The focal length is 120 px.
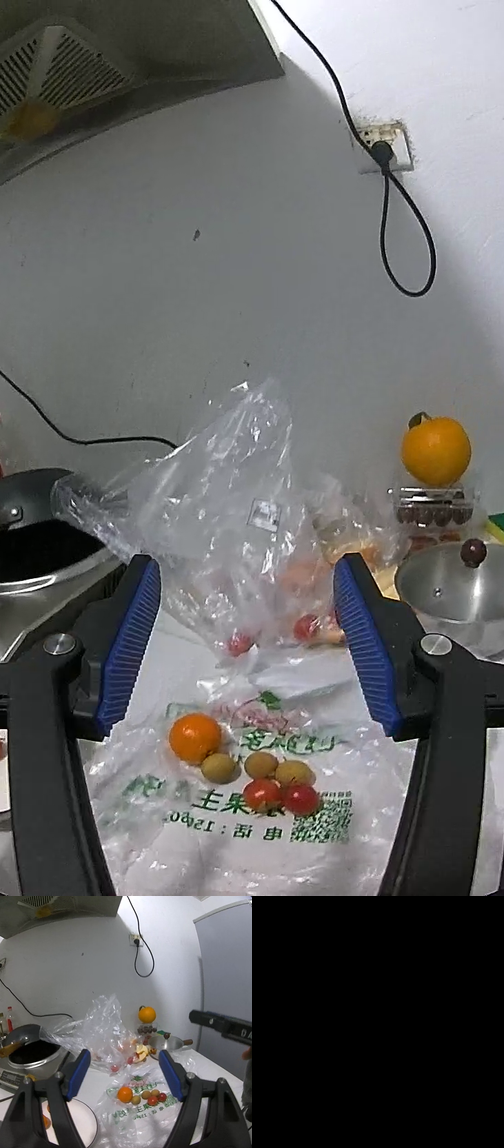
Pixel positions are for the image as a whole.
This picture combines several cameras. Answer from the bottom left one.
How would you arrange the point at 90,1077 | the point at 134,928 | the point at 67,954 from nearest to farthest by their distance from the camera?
the point at 90,1077, the point at 67,954, the point at 134,928

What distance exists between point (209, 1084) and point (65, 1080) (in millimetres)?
107

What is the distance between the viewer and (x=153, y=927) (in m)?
0.629

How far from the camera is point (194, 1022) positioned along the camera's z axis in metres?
0.142

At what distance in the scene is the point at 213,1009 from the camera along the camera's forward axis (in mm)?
533

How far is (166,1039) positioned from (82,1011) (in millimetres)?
476

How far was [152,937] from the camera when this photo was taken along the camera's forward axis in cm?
64.8

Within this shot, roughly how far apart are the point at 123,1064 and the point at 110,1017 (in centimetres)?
17.9

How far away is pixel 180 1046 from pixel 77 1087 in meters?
0.499

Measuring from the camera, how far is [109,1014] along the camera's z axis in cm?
42.4

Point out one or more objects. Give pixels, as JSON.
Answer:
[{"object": "plate", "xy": [83, 1121]}]

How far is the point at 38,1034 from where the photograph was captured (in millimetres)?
412

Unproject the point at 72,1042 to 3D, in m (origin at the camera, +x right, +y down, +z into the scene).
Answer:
(-0.217, 0.082, 0.442)

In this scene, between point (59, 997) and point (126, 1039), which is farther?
point (59, 997)

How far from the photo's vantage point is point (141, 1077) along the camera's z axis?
338mm

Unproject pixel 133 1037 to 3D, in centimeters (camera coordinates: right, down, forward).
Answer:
(3.6, 7.2, 56.6)

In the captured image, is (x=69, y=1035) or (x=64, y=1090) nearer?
(x=64, y=1090)

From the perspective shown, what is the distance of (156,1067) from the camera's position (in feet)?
1.136
